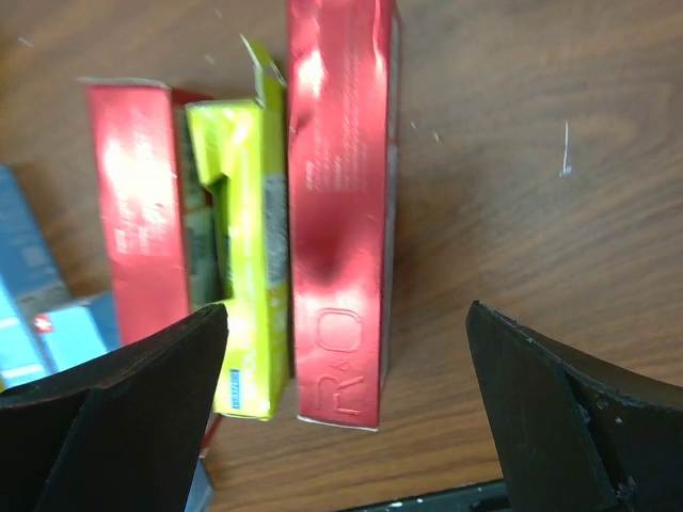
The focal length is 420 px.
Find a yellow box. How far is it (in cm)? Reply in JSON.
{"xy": [238, 136], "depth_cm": 18.4}
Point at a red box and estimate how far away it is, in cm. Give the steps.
Position in the image: (155, 205)
Endpoints: (102, 212), (209, 201)
Size in the image = √((209 − 102)² + (212 − 201)²) = 108 px
True size ≈ 4.8 cm
Depth = focal length × true size / size in the image = 420 × 4.8 / 108 = 18.7 cm
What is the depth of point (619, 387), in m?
0.074
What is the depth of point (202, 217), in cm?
20.5
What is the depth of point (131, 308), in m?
0.205
